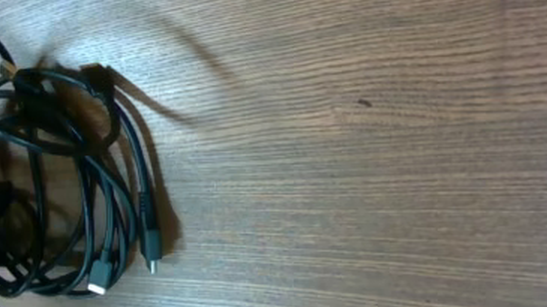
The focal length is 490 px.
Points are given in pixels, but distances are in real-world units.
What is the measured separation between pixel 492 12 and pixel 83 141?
0.770ft

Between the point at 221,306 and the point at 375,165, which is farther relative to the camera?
the point at 221,306

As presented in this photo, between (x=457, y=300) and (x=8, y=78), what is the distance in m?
0.294

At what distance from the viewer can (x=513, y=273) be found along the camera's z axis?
250mm

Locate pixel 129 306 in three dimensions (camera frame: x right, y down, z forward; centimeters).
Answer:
(-10.0, 10.7, 32.6)

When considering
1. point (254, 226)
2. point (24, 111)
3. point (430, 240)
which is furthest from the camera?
point (24, 111)

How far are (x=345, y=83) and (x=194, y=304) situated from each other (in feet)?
0.551

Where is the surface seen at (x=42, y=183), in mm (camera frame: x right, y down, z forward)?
(-165, 21, 327)

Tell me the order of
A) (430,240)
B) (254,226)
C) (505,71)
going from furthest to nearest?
1. (254,226)
2. (430,240)
3. (505,71)

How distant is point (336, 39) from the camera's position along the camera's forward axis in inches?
9.90

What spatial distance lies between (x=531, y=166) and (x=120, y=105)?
0.221 m

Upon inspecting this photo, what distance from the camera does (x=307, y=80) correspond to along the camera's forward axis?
259mm

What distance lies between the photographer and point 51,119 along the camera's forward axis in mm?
302

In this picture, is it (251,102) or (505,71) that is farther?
(251,102)

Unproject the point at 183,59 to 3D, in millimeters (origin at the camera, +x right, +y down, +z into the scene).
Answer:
(-52, -55, 277)

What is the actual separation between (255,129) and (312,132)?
32 millimetres

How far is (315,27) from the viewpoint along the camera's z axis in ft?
0.830

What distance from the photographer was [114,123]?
290mm

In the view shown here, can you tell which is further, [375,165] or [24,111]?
[24,111]

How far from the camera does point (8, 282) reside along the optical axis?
1.061ft

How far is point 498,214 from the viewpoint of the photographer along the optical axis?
0.809 feet

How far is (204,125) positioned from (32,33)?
0.139 meters

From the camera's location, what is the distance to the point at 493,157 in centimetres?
24.2
